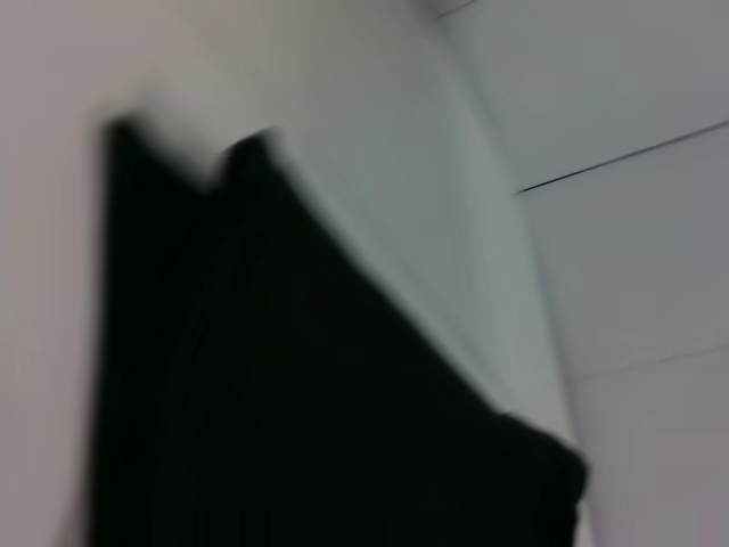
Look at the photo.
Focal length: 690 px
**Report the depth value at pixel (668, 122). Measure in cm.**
Around 109.5 cm.

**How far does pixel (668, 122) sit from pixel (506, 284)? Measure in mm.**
~465 mm

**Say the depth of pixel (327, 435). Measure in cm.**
I'd say 33.1 cm.

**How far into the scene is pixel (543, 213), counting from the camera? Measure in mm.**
The depth is 1177 mm.

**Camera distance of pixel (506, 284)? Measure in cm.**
Maybe 84.7 cm.

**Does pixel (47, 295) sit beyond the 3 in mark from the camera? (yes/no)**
Yes

